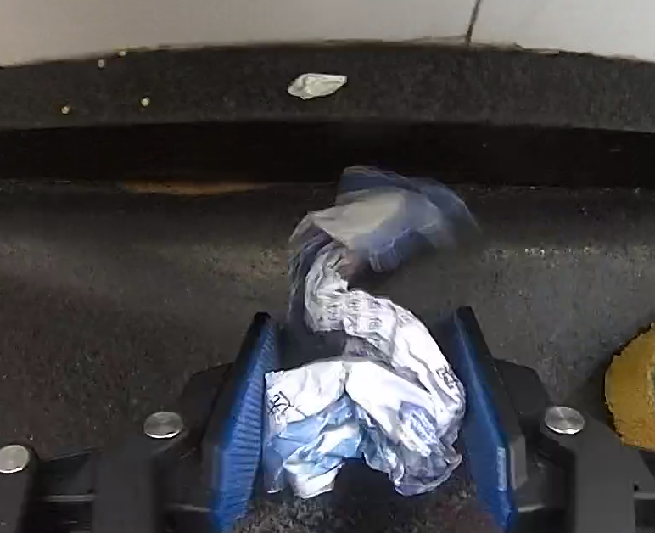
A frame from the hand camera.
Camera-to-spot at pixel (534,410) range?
~83 mm
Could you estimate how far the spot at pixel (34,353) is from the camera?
~142 mm
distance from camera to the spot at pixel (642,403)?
~108 mm
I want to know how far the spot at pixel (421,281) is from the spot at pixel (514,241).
~29 mm
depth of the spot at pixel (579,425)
~76 mm
